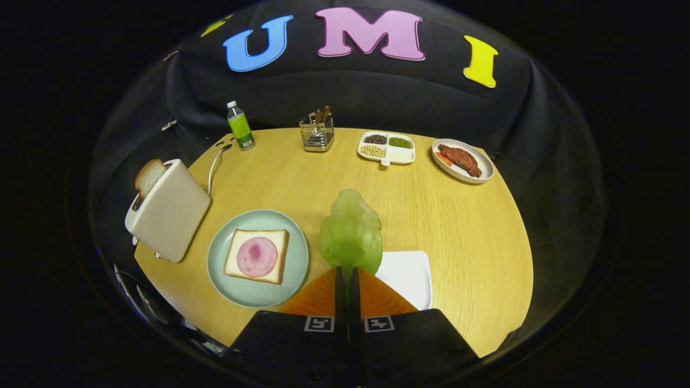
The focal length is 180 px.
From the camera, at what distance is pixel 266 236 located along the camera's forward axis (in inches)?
10.64

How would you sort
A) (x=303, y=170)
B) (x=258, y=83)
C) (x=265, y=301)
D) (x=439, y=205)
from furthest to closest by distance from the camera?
(x=258, y=83)
(x=303, y=170)
(x=439, y=205)
(x=265, y=301)

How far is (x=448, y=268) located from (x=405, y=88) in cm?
62.0

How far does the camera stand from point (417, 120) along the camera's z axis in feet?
1.863

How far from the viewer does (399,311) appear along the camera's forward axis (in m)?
0.077

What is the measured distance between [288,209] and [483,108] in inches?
31.19

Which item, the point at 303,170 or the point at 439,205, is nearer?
the point at 439,205

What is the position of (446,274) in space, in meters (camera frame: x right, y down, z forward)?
(0.155, 0.134, 0.230)

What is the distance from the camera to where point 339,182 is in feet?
1.299

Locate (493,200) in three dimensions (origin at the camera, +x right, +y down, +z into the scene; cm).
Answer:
(35.0, -0.2, 32.7)

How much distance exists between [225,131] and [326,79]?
0.606 metres

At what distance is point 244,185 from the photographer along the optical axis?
0.404 metres

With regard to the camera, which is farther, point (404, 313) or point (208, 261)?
point (208, 261)

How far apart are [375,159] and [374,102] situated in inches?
11.81

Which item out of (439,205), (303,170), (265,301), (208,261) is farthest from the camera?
(303,170)

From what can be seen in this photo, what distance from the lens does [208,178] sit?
40.7 cm

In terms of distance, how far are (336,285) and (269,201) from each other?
306 mm

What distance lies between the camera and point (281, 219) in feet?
0.983

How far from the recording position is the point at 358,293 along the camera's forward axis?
0.331ft

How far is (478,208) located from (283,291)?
16.31 inches

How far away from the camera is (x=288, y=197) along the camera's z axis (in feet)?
1.204

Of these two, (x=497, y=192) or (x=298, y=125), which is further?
(x=298, y=125)

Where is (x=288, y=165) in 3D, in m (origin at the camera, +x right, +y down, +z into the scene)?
(-0.168, -0.112, 0.455)
